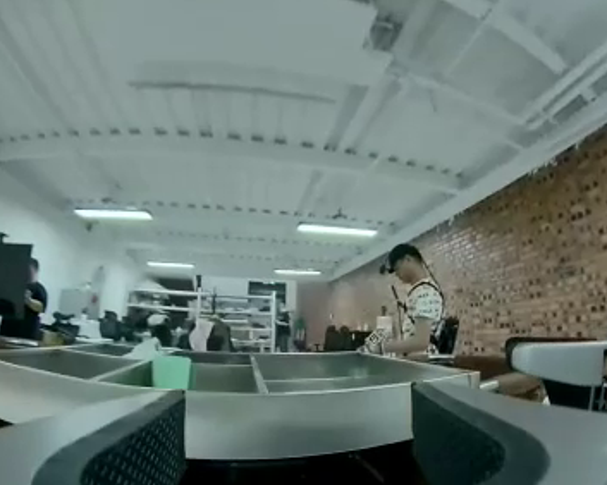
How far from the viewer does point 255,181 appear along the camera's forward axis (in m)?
3.347

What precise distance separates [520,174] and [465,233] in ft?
3.222

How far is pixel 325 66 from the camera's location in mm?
1393

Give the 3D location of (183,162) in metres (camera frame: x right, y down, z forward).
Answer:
(-1.428, -0.969, 2.882)

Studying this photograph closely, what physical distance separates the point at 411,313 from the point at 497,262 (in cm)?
178.3

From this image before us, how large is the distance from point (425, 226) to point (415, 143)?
1532 millimetres

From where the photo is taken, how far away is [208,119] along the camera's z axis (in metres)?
2.256

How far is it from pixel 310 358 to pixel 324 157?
2348mm

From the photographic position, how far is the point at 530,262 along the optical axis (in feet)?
6.545

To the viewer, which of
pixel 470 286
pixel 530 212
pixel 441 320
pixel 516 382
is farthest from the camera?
pixel 470 286

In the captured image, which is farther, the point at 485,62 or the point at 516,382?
the point at 485,62

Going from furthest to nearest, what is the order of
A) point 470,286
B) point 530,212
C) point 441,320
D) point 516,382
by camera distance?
1. point 470,286
2. point 530,212
3. point 441,320
4. point 516,382

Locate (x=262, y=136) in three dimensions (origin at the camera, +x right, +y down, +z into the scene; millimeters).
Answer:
(-415, -1076, 2528)

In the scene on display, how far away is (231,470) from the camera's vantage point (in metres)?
0.507

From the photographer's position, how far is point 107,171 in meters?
2.892

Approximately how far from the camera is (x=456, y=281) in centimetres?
294.3

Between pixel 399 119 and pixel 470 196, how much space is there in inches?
56.79

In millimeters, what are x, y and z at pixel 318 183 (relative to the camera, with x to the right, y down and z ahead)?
(202, -784, 3375)

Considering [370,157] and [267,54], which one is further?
[370,157]

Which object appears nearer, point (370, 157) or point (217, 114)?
point (217, 114)

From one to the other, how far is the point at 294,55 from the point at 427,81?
34.85 inches

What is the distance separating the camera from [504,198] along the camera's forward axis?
7.765 ft

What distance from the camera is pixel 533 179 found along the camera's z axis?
201.6 cm
